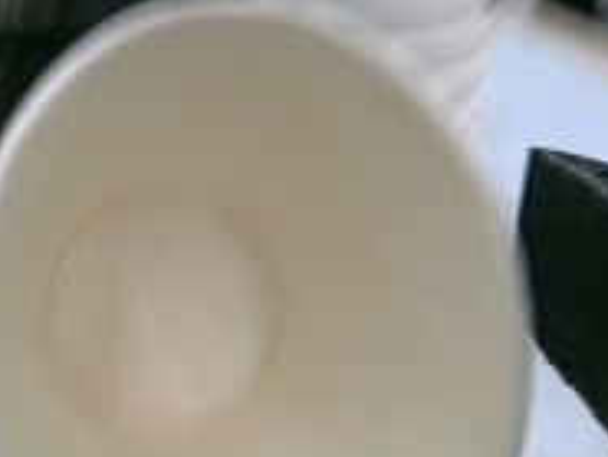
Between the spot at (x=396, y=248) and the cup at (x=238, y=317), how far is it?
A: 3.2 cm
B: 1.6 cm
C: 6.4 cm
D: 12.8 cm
A
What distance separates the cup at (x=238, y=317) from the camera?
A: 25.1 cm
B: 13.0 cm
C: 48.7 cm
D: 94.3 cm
B
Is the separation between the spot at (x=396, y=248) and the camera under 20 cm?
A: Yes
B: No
A
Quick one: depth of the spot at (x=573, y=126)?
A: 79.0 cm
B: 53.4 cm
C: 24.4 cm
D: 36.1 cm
B
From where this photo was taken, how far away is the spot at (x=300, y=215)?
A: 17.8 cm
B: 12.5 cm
B
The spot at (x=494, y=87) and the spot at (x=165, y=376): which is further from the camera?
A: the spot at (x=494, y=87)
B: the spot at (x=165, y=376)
A
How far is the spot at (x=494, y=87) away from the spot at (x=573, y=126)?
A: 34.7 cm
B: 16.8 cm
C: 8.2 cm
C
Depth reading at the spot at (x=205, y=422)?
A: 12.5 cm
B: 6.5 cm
A
